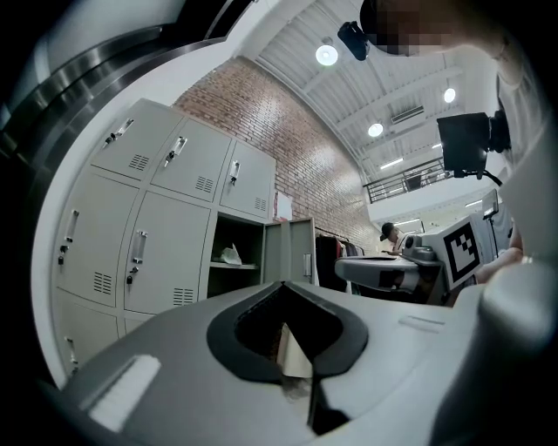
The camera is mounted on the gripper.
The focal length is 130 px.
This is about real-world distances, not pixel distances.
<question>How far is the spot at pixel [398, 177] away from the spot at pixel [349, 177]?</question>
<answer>8.1 ft.</answer>
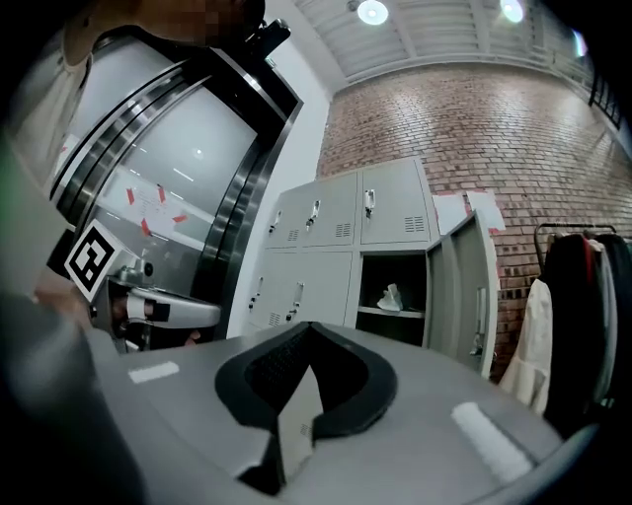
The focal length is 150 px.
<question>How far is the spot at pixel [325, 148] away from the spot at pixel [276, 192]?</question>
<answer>3.6 ft.</answer>
